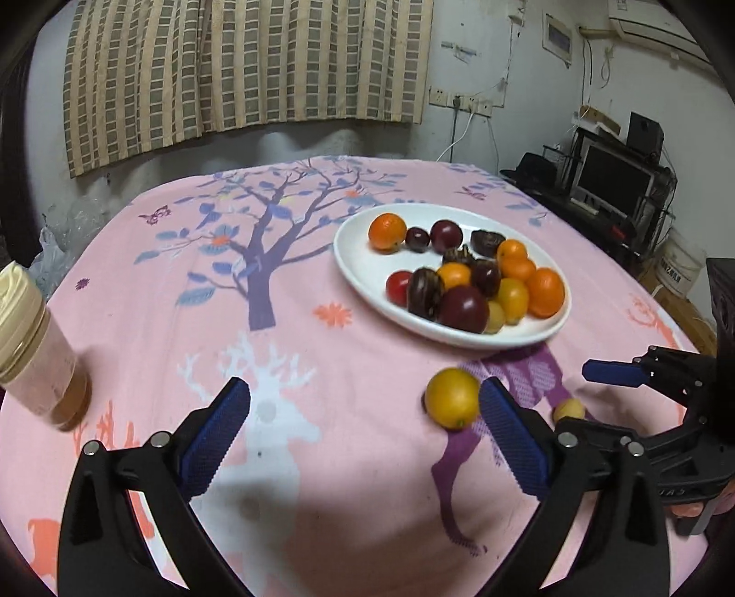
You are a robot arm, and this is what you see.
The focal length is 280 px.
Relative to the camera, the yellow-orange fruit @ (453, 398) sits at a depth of 153 millimeters.
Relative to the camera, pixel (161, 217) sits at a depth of 372 millimeters.
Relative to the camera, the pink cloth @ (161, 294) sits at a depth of 239 millimeters.
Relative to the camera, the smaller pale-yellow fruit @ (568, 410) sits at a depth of 153 millimeters.
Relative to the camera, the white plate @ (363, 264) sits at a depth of 286 millimeters.
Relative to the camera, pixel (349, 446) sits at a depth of 155 millimeters.
